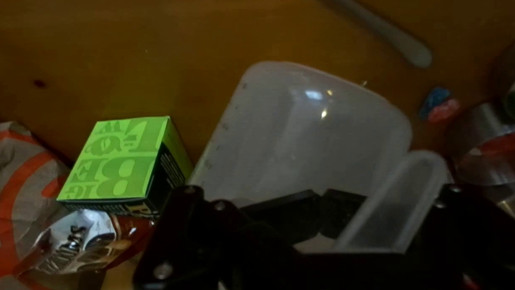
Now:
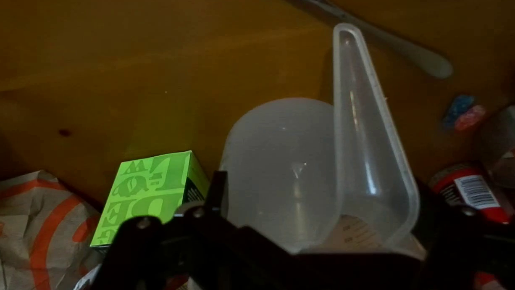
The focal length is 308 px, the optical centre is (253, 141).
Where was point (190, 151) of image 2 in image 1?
[167, 117]
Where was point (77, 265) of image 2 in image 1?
[44, 220]
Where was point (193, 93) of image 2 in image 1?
[174, 56]
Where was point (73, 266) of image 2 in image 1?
[40, 220]
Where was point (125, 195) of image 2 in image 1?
[97, 153]
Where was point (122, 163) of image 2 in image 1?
[97, 122]
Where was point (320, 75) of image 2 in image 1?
[303, 51]
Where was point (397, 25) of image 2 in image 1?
[382, 7]
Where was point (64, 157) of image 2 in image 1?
[38, 110]
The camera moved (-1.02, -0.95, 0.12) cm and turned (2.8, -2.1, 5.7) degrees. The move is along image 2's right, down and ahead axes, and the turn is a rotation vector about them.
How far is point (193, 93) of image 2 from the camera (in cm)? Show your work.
Match in image 1: (174, 56)
Lens distortion: small
With the camera's turn undone = (174, 56) rotated by (-2.8, 2.1, -5.7) degrees = (180, 80)
Disparity in x = 180 - 193 = -13 px
Pixels from centre = 180 - 253 = -73 px
Depth = (focal length * move right - pixels from centre * move ahead) / disparity = (308 * (-1.02) - (-73) * 0.12) / (-13) = (-314.16 - (-8.76)) / (-13) = -305.4 / (-13) = 23.5 cm
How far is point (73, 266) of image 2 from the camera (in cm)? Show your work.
Match in image 1: (40, 220)
Lens distortion: small
With the camera's turn undone = (40, 220) rotated by (-2.8, 2.1, -5.7) degrees = (63, 254)
Disparity in y = 254 - 266 = -12 px
Pixels from centre = 254 - 141 = 113 px
Depth = (focal length * move down - pixels from centre * move ahead) / disparity = (308 * (-0.95) - 113 * 0.12) / (-12) = (-292.6 - 13.56) / (-12) = -306.16 / (-12) = 25.5 cm
